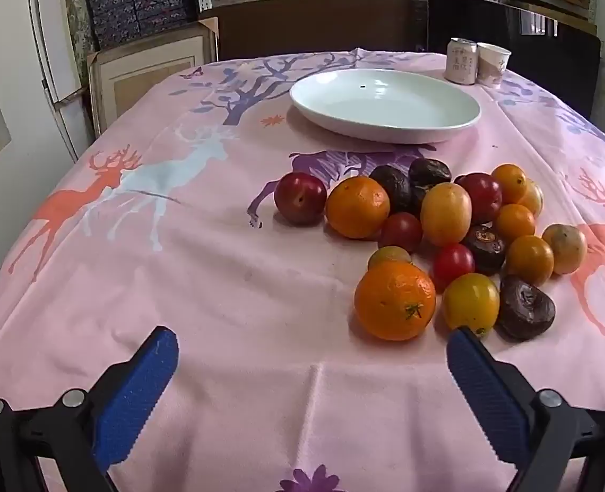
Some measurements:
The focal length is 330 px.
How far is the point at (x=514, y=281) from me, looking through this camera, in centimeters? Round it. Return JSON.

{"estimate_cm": 18}

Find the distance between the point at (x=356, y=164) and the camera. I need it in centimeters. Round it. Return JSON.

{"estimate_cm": 32}

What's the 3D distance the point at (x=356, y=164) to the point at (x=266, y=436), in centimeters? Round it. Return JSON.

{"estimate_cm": 26}

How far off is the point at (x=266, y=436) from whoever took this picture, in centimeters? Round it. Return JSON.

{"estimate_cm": 13}

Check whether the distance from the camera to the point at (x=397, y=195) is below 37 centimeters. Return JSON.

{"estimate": true}

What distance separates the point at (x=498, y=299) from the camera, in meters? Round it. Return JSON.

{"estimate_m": 0.16}

